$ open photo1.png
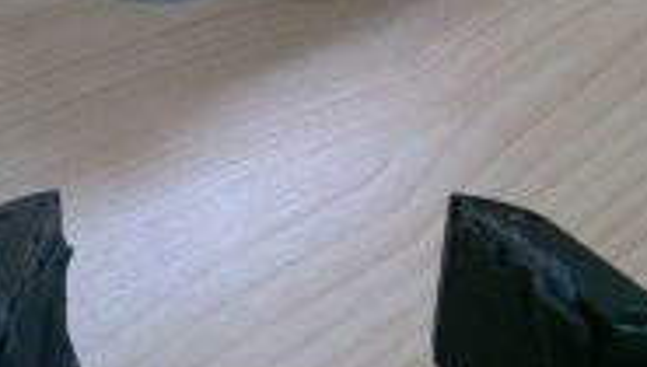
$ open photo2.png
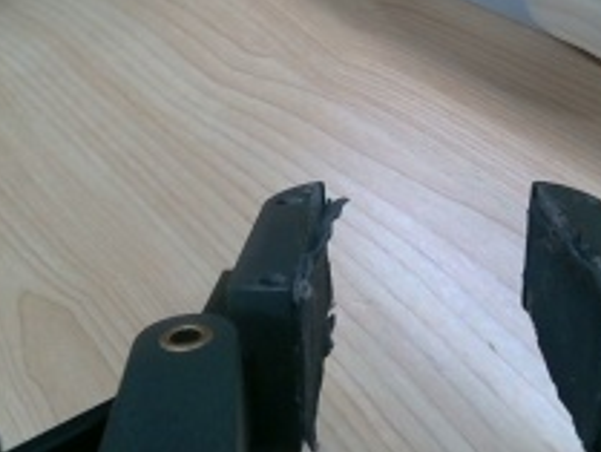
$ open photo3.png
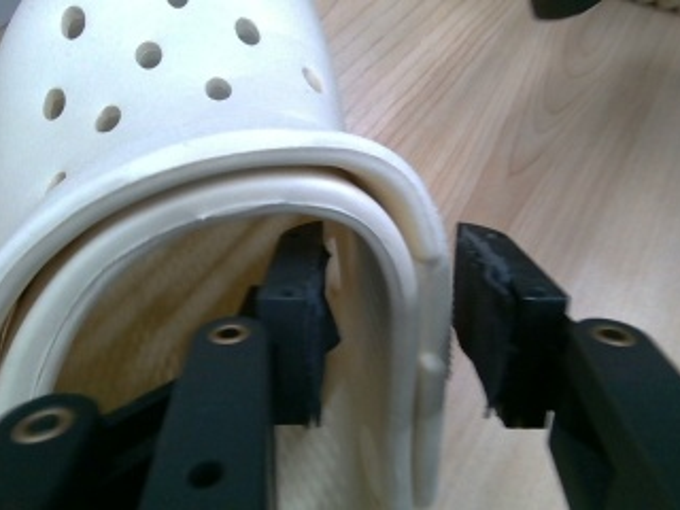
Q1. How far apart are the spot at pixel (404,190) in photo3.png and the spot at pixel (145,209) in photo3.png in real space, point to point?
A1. 4.0 centimeters

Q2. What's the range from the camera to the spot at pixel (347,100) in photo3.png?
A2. 20.0 centimeters

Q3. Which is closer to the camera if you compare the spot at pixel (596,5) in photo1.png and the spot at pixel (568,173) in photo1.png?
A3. the spot at pixel (568,173) in photo1.png

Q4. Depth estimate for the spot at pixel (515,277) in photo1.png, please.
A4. 9.1 centimeters

